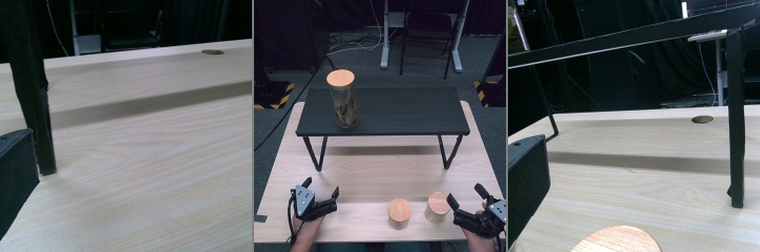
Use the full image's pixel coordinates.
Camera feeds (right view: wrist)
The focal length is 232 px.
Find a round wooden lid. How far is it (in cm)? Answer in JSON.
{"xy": [617, 242], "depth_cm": 15.8}
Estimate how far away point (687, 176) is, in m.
0.353
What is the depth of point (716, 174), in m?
0.345
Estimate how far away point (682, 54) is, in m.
2.287
